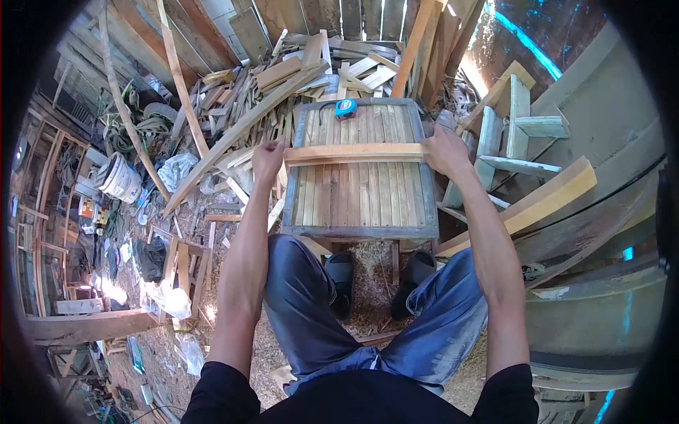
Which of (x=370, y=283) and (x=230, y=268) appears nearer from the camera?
(x=230, y=268)

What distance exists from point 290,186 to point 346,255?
1.224ft

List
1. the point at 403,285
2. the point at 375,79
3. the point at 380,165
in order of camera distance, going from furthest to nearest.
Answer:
1. the point at 375,79
2. the point at 403,285
3. the point at 380,165

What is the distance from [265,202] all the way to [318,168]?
0.185 m

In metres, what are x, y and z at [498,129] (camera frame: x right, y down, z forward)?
(0.500, -0.285, 0.521)

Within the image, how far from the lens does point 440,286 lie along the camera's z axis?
390mm

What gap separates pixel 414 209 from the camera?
0.452 m

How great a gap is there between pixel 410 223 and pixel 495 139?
0.429m

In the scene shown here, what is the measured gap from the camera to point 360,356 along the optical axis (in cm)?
39.2

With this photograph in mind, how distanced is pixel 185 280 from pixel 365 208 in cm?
81.5

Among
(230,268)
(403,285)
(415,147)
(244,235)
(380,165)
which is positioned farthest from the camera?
(403,285)

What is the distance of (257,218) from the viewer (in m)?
0.344

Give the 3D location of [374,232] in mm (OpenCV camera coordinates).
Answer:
(65, 27, 438)

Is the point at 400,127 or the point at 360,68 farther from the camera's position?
the point at 360,68

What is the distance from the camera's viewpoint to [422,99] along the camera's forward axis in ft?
2.920

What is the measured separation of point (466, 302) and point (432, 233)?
167 millimetres

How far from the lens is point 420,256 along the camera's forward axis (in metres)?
0.680

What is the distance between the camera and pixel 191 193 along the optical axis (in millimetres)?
974

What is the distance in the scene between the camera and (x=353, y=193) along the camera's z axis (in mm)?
482

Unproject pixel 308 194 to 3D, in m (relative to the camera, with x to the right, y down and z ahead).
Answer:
(-0.078, -0.056, 0.496)

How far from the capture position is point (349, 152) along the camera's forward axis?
1.531 feet

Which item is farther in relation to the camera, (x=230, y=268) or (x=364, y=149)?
(x=364, y=149)

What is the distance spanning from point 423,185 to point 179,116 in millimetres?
1311
